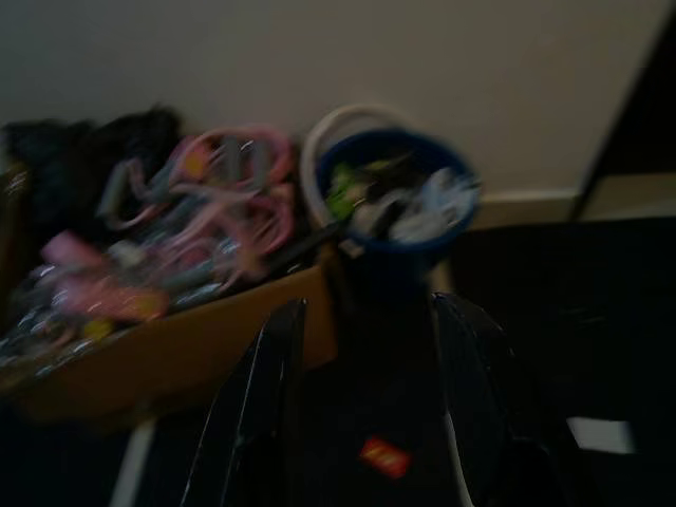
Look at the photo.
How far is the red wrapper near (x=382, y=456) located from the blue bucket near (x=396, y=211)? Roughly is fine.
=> Roughly 0.45 metres.
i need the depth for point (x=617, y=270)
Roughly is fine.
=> The camera is 0.97 metres from point (x=617, y=270).
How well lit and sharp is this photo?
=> Very dark and somewhat blurry
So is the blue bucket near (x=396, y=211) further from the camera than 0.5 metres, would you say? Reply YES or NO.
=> YES
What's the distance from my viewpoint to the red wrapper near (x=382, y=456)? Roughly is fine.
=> Approximately 0.77 metres.
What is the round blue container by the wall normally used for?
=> It is normally used for holding things such as rubbish or other loose items.
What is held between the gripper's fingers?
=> Nothing, the gripper is open and empty
